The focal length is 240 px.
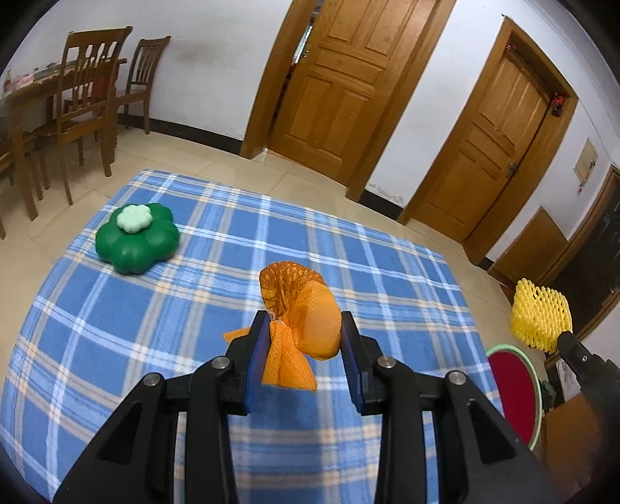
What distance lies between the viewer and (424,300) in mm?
300

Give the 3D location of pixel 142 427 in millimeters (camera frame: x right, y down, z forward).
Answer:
(-46, 48, 42)

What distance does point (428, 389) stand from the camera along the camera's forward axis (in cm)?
6.4

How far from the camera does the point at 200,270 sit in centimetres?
21.7

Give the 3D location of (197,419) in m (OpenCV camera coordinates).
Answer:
(-0.030, 0.045, 0.049)

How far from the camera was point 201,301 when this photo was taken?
0.640ft

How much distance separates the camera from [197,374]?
6.8 centimetres

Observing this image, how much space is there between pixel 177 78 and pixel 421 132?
1.903m

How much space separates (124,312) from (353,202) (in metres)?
1.725

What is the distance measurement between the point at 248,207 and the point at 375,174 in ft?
4.917

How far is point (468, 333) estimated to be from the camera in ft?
0.922

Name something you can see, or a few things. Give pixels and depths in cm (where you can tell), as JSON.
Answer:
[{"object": "green flower-shaped container", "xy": [138, 237], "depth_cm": 18.2}, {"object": "orange mesh bag", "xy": [300, 310]}, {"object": "blue plaid tablecloth", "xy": [154, 329], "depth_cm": 15.9}]

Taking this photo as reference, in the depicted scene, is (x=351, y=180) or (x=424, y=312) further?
(x=351, y=180)

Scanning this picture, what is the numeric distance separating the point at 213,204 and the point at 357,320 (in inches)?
9.08

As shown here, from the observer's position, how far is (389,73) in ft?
4.116

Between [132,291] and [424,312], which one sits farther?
[424,312]

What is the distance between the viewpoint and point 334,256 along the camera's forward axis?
30.2cm

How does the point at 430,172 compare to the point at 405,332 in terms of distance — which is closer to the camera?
the point at 405,332
